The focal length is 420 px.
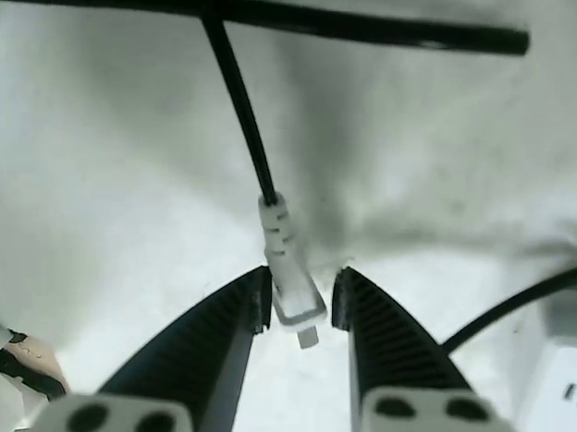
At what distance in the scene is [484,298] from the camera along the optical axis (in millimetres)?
122

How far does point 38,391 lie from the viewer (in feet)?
0.71

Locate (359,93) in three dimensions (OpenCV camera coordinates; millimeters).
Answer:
(17, -29, 98)

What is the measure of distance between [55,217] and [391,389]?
12.9 centimetres

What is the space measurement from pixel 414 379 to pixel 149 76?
9.7cm

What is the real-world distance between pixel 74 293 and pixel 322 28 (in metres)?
0.15

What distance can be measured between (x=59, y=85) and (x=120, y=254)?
6.1cm

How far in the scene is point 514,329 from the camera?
0.411ft

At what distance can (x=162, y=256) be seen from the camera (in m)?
0.15

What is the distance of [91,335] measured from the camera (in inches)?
7.50

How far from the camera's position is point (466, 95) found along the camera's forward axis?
0.09 meters

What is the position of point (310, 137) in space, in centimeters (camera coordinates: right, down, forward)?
(0.6, -2.0, 10.8)

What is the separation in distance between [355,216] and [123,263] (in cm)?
9.0

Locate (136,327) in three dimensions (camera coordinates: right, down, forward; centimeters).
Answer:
(-6.4, 4.7, 17.7)

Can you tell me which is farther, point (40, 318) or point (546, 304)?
point (40, 318)

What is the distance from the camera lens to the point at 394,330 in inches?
3.92

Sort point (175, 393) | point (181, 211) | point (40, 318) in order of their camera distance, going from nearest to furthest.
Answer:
point (175, 393), point (181, 211), point (40, 318)

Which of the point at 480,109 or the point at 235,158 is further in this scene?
the point at 235,158

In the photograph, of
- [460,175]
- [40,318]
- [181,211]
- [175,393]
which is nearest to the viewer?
[175,393]

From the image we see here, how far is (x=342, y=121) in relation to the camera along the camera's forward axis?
0.10 meters

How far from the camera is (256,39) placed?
98 millimetres

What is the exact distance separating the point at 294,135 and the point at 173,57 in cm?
3.6

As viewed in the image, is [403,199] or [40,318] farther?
[40,318]
